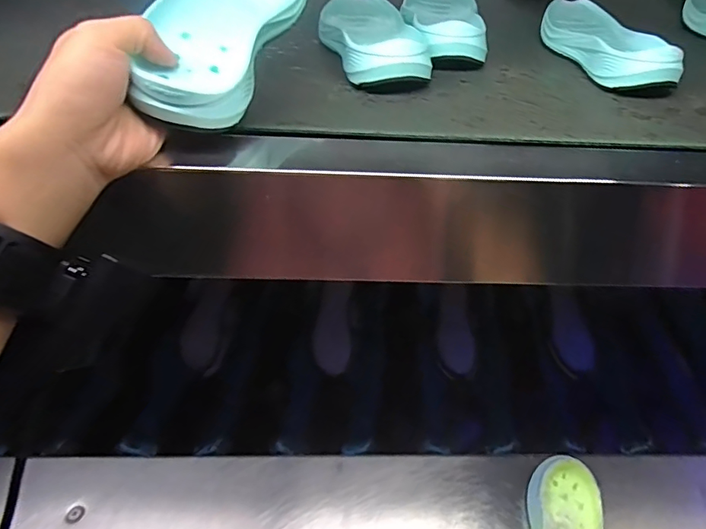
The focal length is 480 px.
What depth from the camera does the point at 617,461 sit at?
1.877 ft

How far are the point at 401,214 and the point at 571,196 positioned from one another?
0.833ft

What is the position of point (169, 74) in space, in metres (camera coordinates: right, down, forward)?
(-0.107, -0.115, 0.300)

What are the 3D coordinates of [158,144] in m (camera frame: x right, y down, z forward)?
(-0.115, -0.074, 0.307)

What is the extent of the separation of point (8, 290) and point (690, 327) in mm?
912

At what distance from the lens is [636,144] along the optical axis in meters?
0.32

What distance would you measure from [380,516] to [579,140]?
18.07 inches

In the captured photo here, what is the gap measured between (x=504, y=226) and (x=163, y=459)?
522 mm

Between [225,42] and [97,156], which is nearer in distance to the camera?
[97,156]

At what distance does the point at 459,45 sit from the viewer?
392 millimetres

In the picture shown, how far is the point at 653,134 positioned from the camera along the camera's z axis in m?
0.33

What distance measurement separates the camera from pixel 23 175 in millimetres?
264

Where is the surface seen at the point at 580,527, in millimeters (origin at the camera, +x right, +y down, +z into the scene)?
(249, 285, 503)

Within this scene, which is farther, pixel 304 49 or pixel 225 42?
pixel 304 49

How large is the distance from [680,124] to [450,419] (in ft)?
1.64

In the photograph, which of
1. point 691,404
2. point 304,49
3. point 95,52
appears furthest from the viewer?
point 691,404

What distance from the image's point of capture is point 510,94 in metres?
0.38

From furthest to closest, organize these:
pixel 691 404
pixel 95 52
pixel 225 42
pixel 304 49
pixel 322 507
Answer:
pixel 691 404
pixel 322 507
pixel 304 49
pixel 225 42
pixel 95 52

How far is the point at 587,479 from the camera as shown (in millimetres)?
532

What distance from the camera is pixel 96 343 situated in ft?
2.44

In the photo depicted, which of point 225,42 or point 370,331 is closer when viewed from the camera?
point 225,42

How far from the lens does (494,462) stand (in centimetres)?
58.7

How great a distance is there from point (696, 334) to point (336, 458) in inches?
25.17
